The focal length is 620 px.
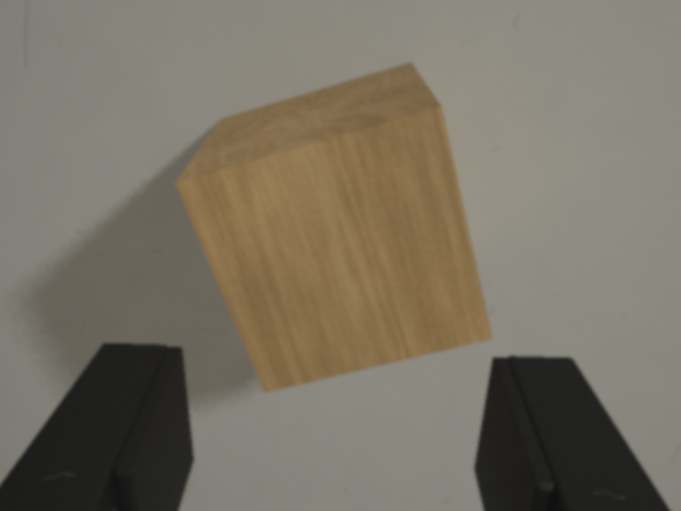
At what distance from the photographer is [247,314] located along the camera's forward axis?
4.25 inches

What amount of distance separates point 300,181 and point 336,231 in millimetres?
10

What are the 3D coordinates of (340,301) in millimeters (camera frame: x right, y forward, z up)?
(0, 107, -8)

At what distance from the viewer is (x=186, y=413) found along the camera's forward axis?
0.090 m

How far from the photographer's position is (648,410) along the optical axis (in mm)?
171

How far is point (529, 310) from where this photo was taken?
6.20 inches

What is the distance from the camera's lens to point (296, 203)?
99 millimetres

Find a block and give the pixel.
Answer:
(338,230)

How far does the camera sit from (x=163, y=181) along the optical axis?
142 mm

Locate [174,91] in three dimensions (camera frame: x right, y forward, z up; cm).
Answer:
(-3.6, 13.3, 3.5)

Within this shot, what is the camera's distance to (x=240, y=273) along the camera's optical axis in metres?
0.104

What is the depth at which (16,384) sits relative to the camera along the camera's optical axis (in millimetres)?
167
